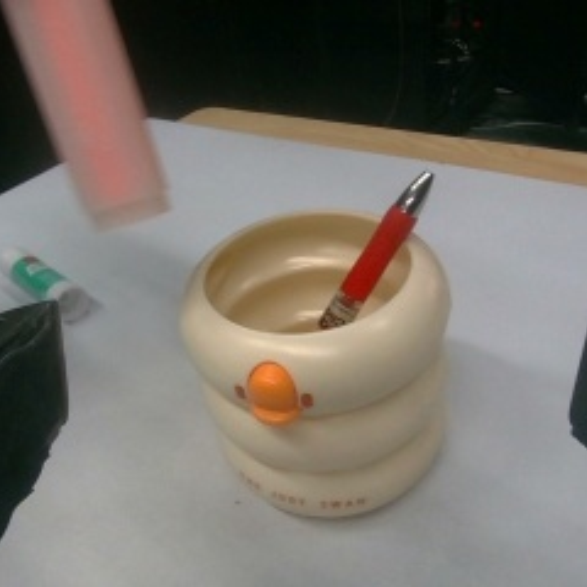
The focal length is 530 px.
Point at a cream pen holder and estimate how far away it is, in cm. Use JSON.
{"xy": [324, 397], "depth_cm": 16.9}
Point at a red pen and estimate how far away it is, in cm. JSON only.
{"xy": [395, 226], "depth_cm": 19.3}
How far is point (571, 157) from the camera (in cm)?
46.3
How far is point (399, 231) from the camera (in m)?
0.19
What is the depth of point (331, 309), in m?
0.21
